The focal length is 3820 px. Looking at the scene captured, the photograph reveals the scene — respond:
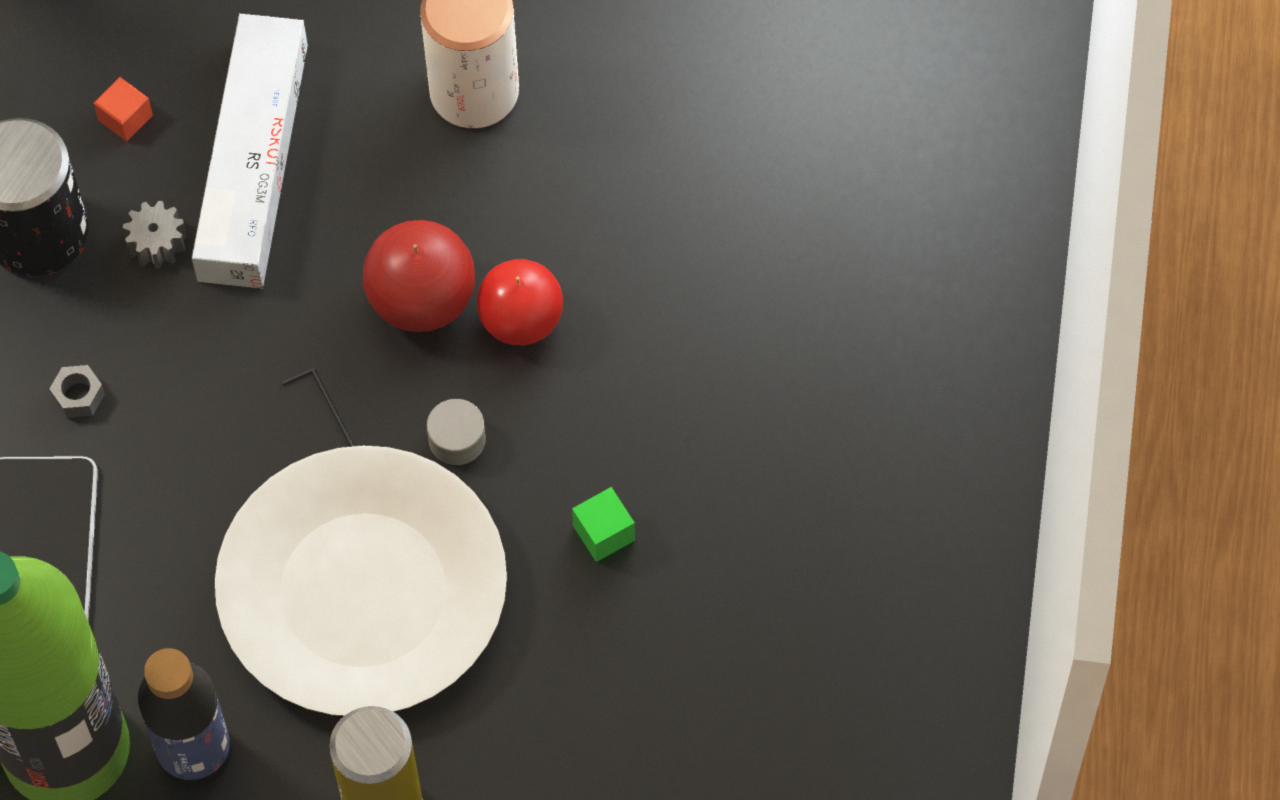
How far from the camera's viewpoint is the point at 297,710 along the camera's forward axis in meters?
2.618

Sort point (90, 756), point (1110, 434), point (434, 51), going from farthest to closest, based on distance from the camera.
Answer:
point (434, 51)
point (90, 756)
point (1110, 434)

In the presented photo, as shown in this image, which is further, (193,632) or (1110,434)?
(193,632)

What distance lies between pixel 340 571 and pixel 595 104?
0.413 meters

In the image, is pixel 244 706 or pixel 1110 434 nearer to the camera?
pixel 1110 434

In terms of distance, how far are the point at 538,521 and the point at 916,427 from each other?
0.907ft

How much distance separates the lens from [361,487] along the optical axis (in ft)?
8.779

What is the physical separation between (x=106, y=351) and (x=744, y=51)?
1.710 ft

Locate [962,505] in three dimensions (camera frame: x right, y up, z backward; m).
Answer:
(0.226, -0.074, -2.679)

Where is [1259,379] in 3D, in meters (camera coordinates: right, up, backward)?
(0.562, 0.019, -3.464)

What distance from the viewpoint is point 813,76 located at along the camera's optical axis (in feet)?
9.269

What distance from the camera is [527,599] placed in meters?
2.651

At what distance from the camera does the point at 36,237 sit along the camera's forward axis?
2703 millimetres

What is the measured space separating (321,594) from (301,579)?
18 mm

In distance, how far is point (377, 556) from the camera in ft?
8.731

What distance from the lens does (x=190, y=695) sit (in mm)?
2481

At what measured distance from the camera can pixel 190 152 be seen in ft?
9.194
